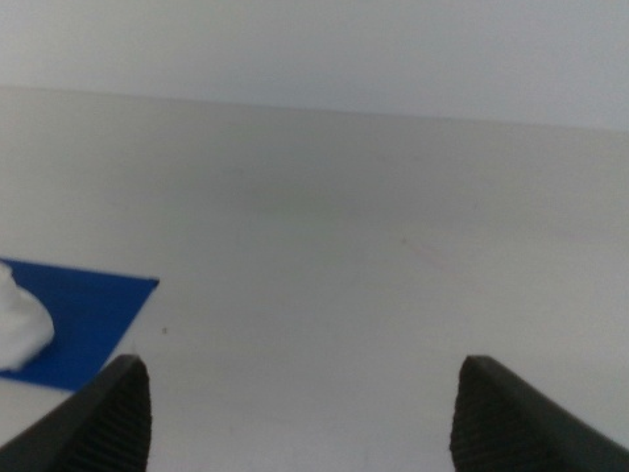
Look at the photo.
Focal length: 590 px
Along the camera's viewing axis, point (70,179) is 0.51 m out.
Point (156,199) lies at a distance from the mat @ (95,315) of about 0.14 m.
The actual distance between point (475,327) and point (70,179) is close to 0.35 m.
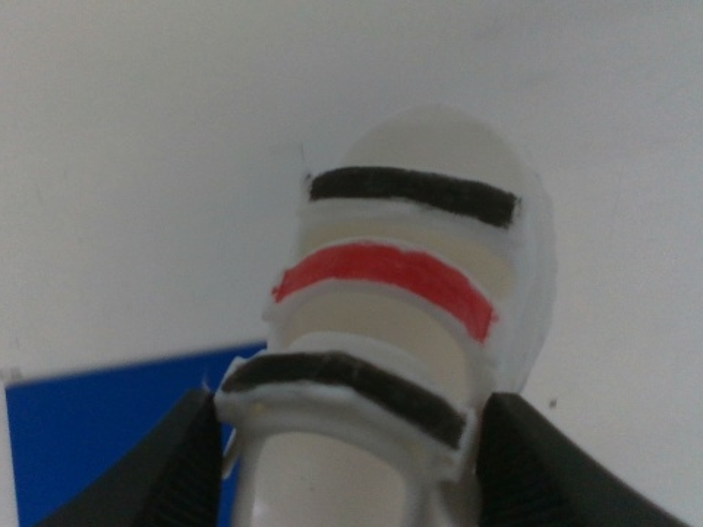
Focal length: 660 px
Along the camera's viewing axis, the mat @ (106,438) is 0.25 m out.
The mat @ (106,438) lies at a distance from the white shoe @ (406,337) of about 0.19 m.
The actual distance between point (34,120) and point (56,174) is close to 0.03 m.
